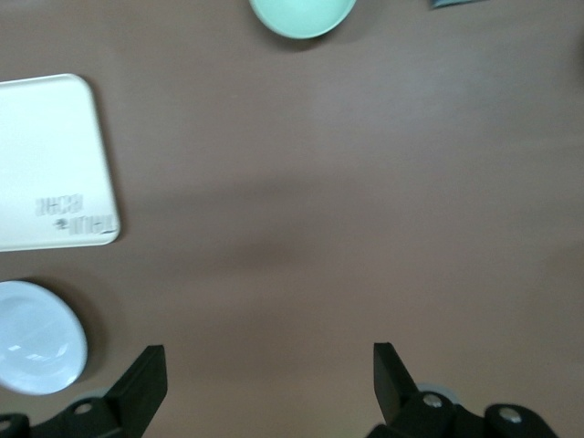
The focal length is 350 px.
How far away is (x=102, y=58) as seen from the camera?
20.33 inches

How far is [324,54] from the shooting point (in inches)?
18.86

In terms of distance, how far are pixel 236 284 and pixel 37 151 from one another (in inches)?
15.06

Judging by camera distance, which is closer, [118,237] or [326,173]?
[326,173]

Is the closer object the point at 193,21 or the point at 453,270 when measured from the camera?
the point at 193,21

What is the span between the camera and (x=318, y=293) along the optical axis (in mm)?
562

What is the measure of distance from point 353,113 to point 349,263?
0.726 feet

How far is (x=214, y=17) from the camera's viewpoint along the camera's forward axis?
1.590 feet

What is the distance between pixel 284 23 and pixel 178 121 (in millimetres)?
206

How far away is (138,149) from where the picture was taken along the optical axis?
542mm

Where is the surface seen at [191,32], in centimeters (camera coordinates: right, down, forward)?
(-14.5, -26.5, 49.3)

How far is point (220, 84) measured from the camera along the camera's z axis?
50.5 centimetres

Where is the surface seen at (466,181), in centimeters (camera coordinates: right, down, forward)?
(24.3, -5.5, 49.6)

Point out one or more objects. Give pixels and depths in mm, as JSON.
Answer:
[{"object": "pale plate", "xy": [36, 335], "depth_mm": 636}]

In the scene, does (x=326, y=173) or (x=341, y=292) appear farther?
(x=341, y=292)

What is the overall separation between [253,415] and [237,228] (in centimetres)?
34.8

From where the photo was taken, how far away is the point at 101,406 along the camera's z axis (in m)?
0.105

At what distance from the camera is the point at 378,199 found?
516 mm
